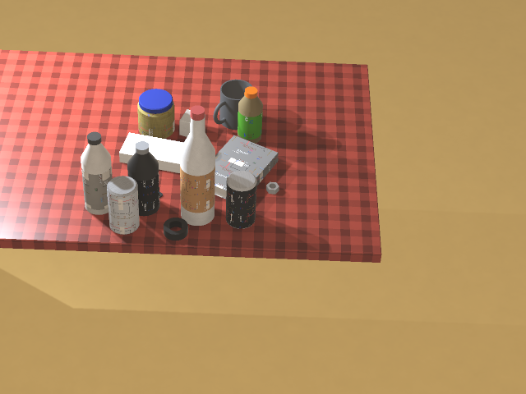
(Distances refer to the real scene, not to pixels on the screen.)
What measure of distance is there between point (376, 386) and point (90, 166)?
4.013 feet

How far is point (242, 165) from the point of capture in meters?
2.79

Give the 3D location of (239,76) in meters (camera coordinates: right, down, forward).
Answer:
(-0.060, -0.308, 3.078)

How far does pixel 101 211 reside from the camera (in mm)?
2684

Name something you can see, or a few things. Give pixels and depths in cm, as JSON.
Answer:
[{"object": "can", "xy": [241, 199], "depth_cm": 260.8}, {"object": "bottle", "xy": [95, 175], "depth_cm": 260.8}]

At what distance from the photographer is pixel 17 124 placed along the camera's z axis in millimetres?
2909

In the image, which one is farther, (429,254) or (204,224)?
(429,254)

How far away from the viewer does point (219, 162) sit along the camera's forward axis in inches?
109.86

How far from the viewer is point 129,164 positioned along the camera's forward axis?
2.62m

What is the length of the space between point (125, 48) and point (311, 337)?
1.55 m

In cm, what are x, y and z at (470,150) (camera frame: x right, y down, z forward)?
(71.9, -16.1, 416.9)

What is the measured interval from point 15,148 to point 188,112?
16.50 inches

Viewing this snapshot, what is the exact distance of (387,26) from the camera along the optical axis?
4696 mm

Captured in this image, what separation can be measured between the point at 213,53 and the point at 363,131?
1.69 m

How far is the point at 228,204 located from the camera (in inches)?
103.95

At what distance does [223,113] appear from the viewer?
290.8 cm

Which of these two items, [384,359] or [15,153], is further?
[384,359]

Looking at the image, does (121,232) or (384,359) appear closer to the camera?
(121,232)
